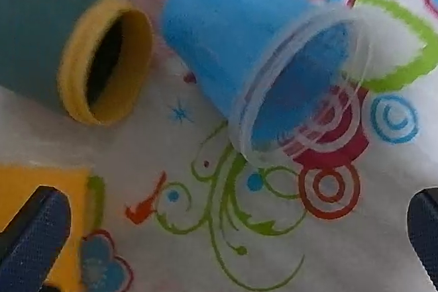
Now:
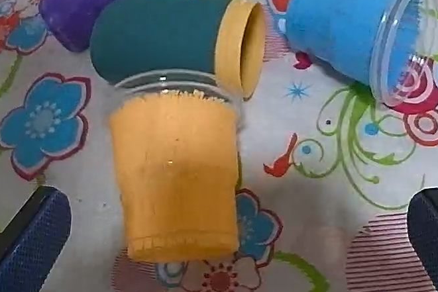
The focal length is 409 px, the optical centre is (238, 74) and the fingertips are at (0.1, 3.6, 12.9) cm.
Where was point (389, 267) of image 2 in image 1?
out of view
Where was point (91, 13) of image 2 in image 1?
out of view
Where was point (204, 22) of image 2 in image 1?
[53, 40]
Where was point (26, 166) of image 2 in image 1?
out of view
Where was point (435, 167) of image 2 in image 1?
[322, 249]
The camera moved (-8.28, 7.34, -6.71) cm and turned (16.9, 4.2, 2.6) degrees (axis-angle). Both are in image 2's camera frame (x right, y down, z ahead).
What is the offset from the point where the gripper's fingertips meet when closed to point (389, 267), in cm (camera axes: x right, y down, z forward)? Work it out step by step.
In image 1: out of view, so can't triangulate
Estimated depth: about 18.2 cm
Right of the camera: about 7.8 cm
Down from the camera: about 9.9 cm
From the fingertips = (right, down, depth) - fingertips = (7.8, 9.9, 18.2) - (0.1, 3.6, 12.9) = (7.7, 6.3, 5.3) cm
If I closed now, would that point be between the fingertips? no
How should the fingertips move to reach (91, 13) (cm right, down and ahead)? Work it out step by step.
In image 1: out of view, so can't triangulate
Estimated depth: about 29.2 cm
Right of the camera: about -11.0 cm
Down from the camera: about -4.6 cm
From the fingertips = (right, down, depth) - fingertips = (-11.0, -4.6, 29.2) - (0.1, 3.6, 12.9) = (-11.1, -8.2, 16.3) cm
If I closed now, would that point be between the fingertips? no
